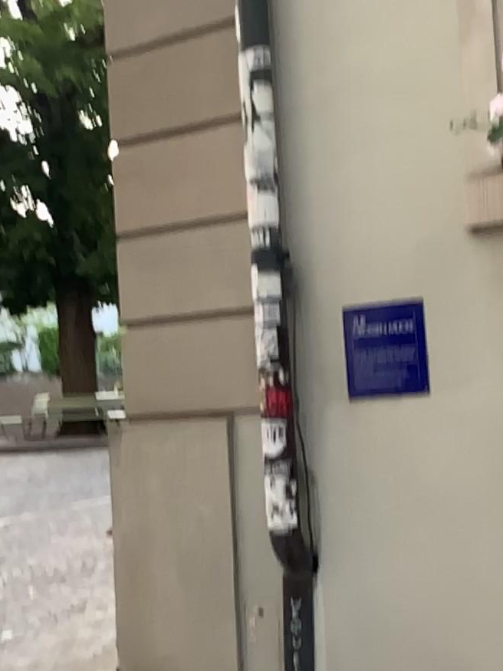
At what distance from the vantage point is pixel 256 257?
3.82m

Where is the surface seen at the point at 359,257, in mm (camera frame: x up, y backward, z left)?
(236, -3689, -326)

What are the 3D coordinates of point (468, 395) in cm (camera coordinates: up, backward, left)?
(-17, -347, -62)

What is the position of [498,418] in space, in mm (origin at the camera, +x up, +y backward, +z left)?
(-230, -3413, -687)

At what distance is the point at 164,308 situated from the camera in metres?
4.11

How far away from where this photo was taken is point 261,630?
3841 mm

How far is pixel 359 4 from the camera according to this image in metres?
3.72

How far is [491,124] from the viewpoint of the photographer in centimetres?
345

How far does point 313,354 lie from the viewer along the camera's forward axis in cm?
376

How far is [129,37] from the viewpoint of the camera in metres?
4.25

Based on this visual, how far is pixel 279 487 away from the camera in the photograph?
145 inches

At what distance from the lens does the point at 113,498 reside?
4.19 meters
